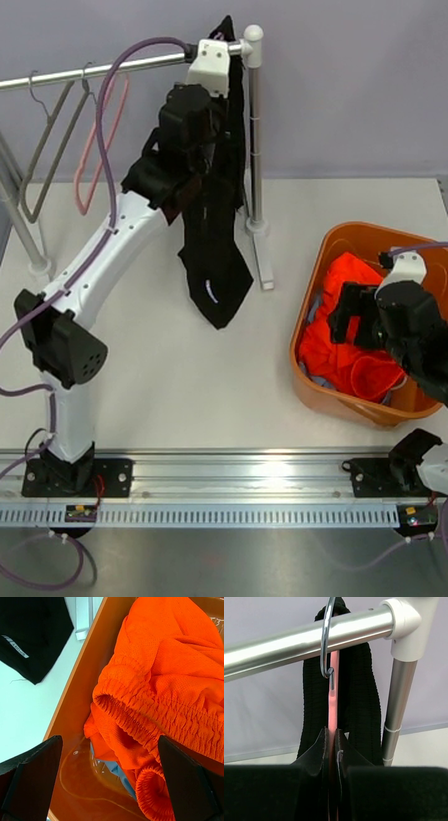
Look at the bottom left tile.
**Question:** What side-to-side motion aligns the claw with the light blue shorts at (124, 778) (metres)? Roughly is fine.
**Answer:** right by 0.02 metres

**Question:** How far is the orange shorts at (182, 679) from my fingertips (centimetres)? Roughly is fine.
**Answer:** 9 centimetres

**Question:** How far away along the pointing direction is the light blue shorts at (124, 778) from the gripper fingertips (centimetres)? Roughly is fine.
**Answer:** 3 centimetres

